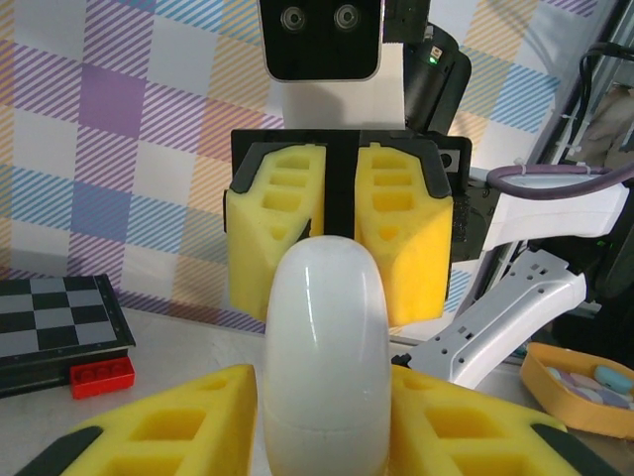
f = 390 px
- the red block at pixel [102, 375] depth (cm): 44.9
- the orange tray at pixel [584, 381] depth (cm): 72.1
- the white oval charging case at pixel [326, 347] depth (cm): 6.3
